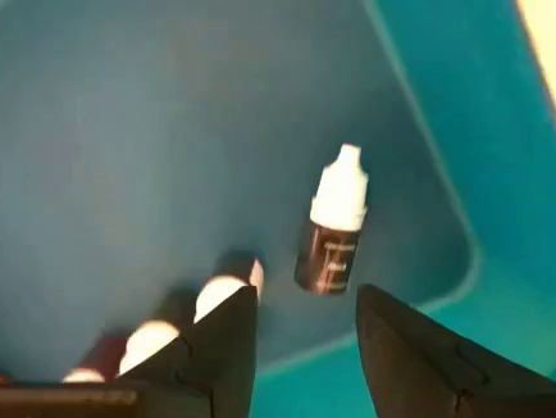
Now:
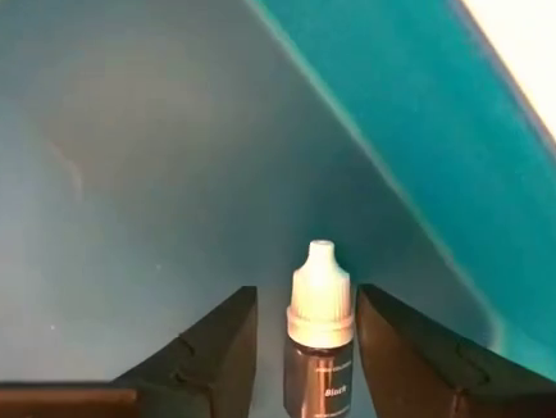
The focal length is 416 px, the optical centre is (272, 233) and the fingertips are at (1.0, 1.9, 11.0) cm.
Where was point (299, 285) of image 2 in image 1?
[325, 179]
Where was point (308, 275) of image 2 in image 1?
[333, 171]
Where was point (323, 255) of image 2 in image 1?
[351, 155]
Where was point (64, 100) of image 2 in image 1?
out of view
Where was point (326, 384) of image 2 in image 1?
[331, 258]
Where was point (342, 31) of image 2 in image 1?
out of view
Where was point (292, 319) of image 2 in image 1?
[315, 205]
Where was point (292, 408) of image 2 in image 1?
[301, 281]
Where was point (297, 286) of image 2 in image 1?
[323, 180]
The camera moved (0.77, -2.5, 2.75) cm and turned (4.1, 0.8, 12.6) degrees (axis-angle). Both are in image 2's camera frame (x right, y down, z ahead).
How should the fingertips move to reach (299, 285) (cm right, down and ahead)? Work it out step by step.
Match in image 1: (325, 179)
Lens distortion: small
With the camera's turn undone = (325, 179) rotated by (-4.1, -0.8, -12.6) degrees = (309, 199)
Shift in y = 199 − 285 = -86 px
Pixels from centre = 199 − 233 = -34 px
Depth = (focal length × move down − pixels from centre × move ahead) / shift = (416 × (-2.5) − (-34) × 2.75) / (-86) = (-1040 − (-93.5)) / (-86) = -946.5 / (-86) = 11.0 cm
Right of the camera = (x − centre x) × depth / focal length = (299 − 272) × 11.0 / 416 = 0.7 cm
Down from the camera = (y − centre y) × depth / focal length = (285 − 233) × 11.0 / 416 = 1.4 cm
From the fingertips = (right, down, depth) − fingertips = (0.7, 1.4, 11.0) − (1.0, 1.9, 11.0) = (-0.3, -0.5, 0.0) cm
Would the fingertips close on that exact spot? yes
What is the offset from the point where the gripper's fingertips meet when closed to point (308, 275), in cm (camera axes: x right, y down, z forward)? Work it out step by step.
Match in image 1: (333, 171)
Lens distortion: small
With the camera's turn undone = (333, 171) rotated by (-4.1, -0.8, -12.6) degrees = (315, 190)
Shift in y = 190 − 275 = -85 px
Pixels from centre = 190 − 233 = -43 px
Depth = (focal length × move down − pixels from centre × move ahead) / shift = (416 × (-2.5) − (-43) × 2.75) / (-85) = (-1040 − (-118.25)) / (-85) = -921.75 / (-85) = 10.8 cm
Right of the camera = (x − centre x) × depth / focal length = (308 − 272) × 10.8 / 416 = 0.9 cm
Down from the camera = (y − centre y) × depth / focal length = (275 − 233) × 10.8 / 416 = 1.1 cm
From the fingertips = (right, down, depth) − fingertips = (0.9, 1.1, 10.8) − (1.0, 1.9, 11.0) = (-0.1, -0.8, -0.2) cm
Would the fingertips close on that exact spot? yes
